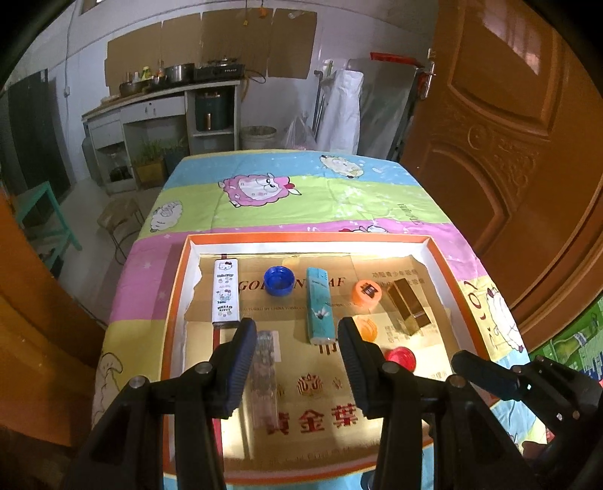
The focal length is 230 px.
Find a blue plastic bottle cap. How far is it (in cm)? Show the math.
Position in the image: (279, 280)
Endpoints: (263, 281), (295, 281)
Apparent size = 295 - 263 = 32 px
Actual size: about 3.2 cm
Distance = focal length * actual size / apparent size = 230 * 3.2 / 32 = 23.0 cm
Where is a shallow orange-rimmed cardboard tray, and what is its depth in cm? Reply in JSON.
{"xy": [444, 271], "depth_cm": 24.5}
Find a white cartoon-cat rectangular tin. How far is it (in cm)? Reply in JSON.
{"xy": [226, 291], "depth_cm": 21.0}
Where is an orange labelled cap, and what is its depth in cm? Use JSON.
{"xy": [366, 294], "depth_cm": 22.3}
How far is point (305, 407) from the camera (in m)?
0.16
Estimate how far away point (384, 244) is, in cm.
27.3
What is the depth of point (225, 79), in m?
1.01
